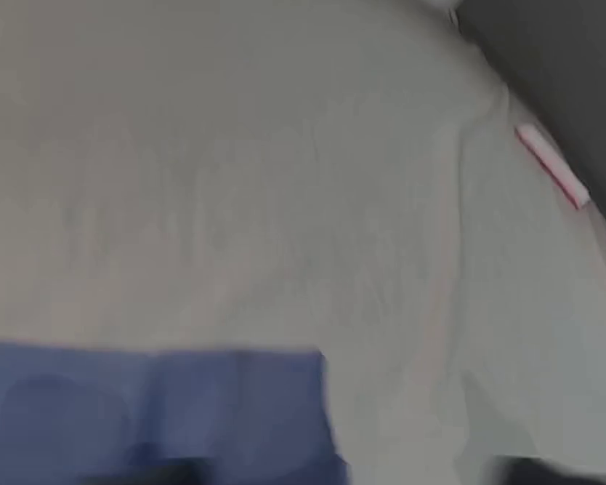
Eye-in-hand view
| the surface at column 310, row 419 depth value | 23 cm |
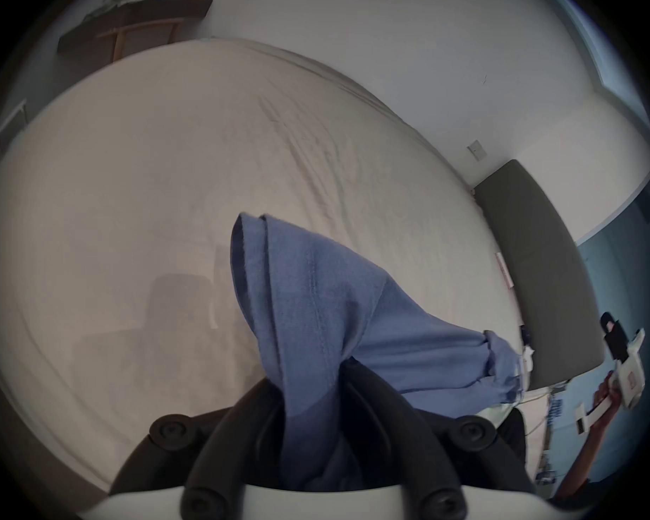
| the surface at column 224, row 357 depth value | 13 cm |
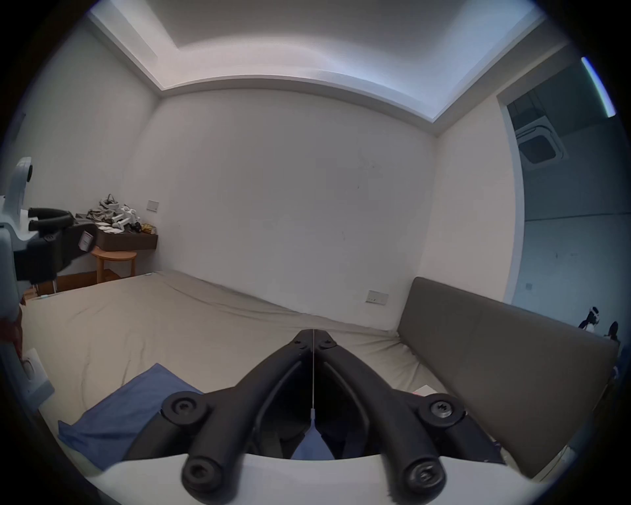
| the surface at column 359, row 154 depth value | 134 cm |
